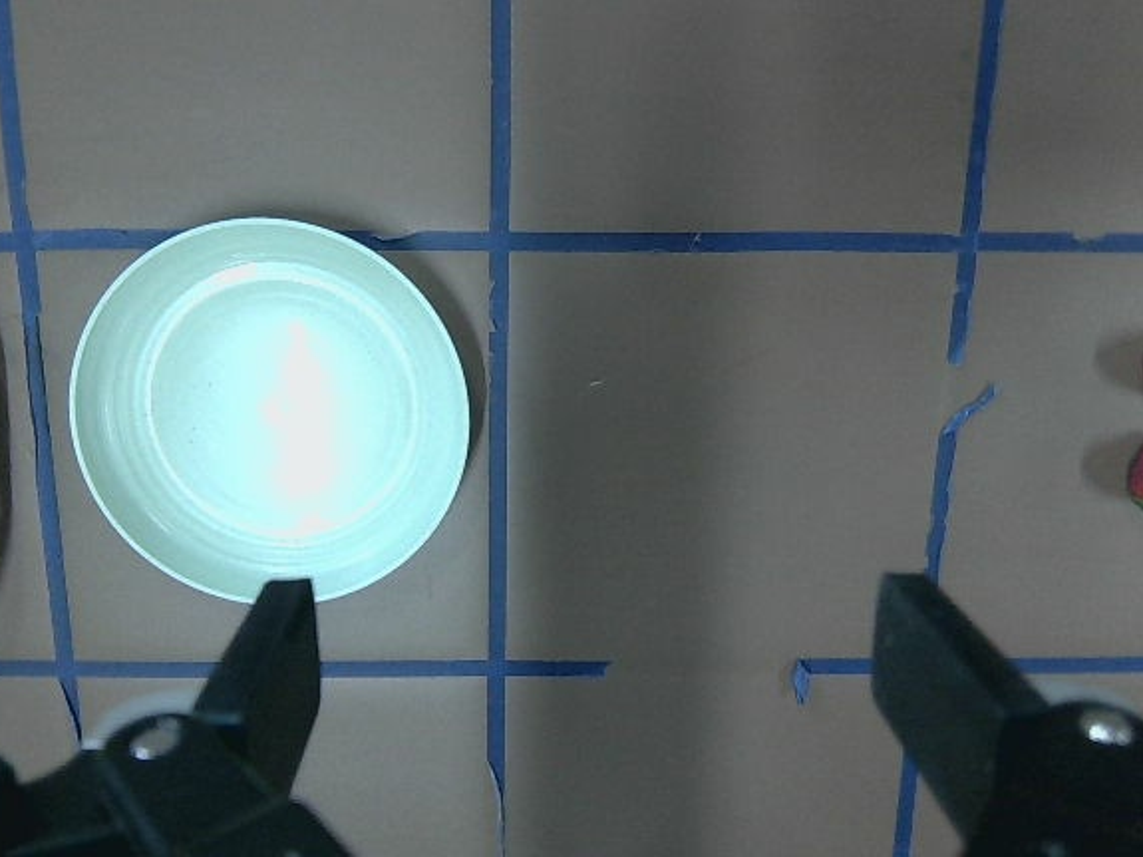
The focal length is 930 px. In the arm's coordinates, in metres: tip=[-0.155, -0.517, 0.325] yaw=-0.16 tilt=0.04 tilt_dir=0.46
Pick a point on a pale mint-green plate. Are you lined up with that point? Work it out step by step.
Pale mint-green plate: pixel (269, 414)
Spot straight below the gripper: (541, 339)
Error right in the image ≈ -0.139 m
Error up in the image ≈ -0.036 m
Image right, in the arm's axes = (cos(yaw), sin(yaw)) = (cos(-0.16), sin(-0.16)) = (0.987, -0.159)
Image up, in the arm's axes = (-sin(yaw), cos(yaw)) = (0.159, 0.987)
Move = error right × image right + error up × image up = -0.139 × (0.987, -0.159) + (-0.036) × (0.159, 0.987) = (-0.143, -0.013) m
Target = tip + move = (-0.155, -0.517) + (-0.143, -0.013) = (-0.298, -0.530) m
Length of the move = √((-0.143)² + (-0.013)²) = 0.144 m
Lined up (within 0.02 m)? 0.144 ≥ 0.02, so no
